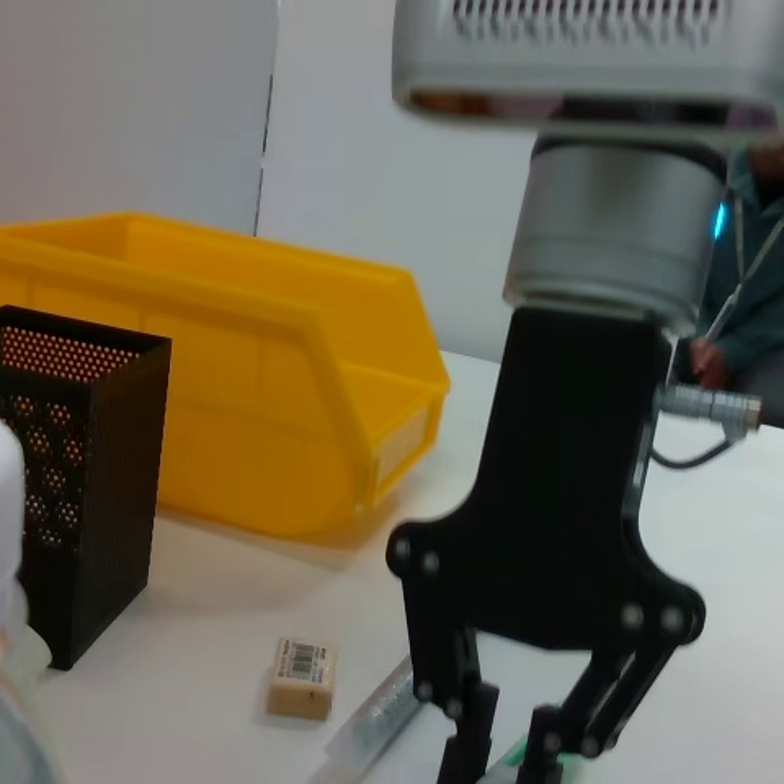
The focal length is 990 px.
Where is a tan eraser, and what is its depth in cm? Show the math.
Location: (304, 665)
Opposite edges: (273, 675), (333, 685)
Size in pixels = sqrt((333 - 273)**2 + (685 - 675)**2) = 61 px
Actual size ~ 2.2 cm
Depth = focal length * actual size / size in pixels = 990 * 2.2 / 61 = 35.7 cm
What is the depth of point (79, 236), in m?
0.555
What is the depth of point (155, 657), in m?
0.378
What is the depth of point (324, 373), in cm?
44.3
